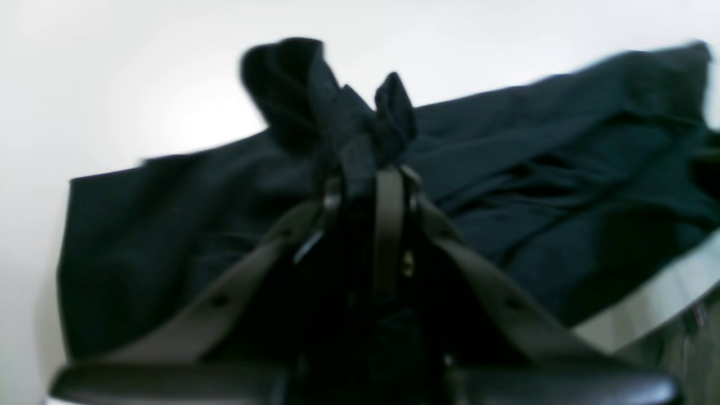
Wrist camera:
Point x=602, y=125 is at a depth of 21.0 cm.
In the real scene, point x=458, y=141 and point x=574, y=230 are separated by 9.0 cm, point to point.
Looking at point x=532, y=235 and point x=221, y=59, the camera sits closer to point x=532, y=235.
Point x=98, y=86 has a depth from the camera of 20.5 cm.
